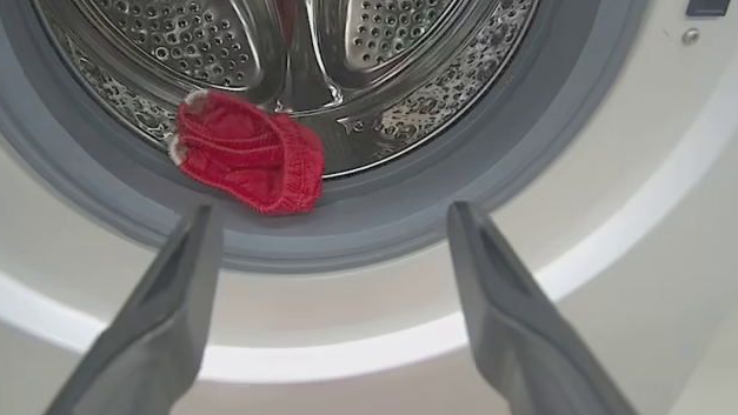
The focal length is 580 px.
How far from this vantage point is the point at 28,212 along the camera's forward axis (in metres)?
0.27

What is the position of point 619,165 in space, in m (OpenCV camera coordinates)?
(0.137, -0.023, 0.322)

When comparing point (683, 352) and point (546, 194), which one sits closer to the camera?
point (546, 194)

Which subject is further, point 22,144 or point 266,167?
point 266,167

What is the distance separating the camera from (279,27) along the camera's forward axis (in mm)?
553

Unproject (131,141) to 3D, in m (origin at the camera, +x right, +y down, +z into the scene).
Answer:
(-0.133, -0.036, 0.309)

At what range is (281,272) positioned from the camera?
1.080 ft

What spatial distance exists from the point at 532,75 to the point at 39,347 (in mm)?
301

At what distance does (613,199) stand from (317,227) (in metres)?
0.17

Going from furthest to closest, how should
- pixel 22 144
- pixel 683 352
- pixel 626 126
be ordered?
pixel 683 352, pixel 626 126, pixel 22 144

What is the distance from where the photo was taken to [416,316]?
0.37 meters

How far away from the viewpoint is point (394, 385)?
1.257 ft

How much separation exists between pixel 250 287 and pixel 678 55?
25.8cm

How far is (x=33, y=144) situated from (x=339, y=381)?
227 mm

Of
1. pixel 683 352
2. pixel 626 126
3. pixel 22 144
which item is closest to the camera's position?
pixel 22 144

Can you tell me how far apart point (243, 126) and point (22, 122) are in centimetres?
13.8

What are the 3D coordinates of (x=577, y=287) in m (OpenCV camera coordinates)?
(0.122, 0.046, 0.355)

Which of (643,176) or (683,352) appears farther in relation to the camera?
(683,352)

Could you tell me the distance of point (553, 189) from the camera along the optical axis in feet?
1.07

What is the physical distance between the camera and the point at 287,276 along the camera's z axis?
13.14 inches

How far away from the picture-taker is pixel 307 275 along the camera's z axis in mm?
337

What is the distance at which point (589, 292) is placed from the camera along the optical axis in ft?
1.18

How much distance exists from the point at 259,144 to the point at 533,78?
0.16 metres
